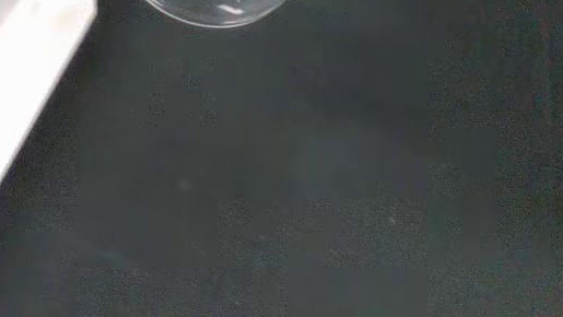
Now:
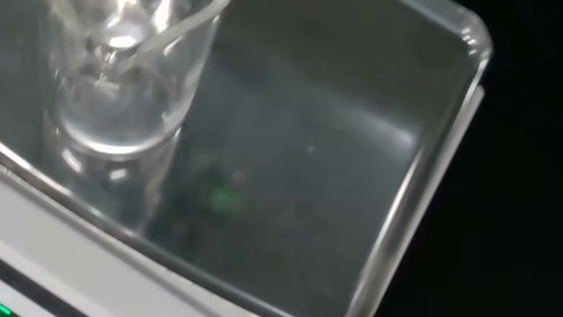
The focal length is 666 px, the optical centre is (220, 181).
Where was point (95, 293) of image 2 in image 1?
out of view
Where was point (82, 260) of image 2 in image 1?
out of view
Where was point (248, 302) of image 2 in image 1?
out of view
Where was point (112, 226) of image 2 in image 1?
out of view
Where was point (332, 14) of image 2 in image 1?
out of view
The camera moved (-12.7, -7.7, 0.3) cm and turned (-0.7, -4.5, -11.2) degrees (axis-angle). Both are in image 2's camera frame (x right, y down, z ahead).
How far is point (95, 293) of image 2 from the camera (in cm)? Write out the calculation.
Match in image 1: out of view, so can't triangulate
Depth ≈ 23.1 cm
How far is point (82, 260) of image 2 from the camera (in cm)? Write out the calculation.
Match in image 1: out of view, so can't triangulate
Depth ≈ 23.3 cm
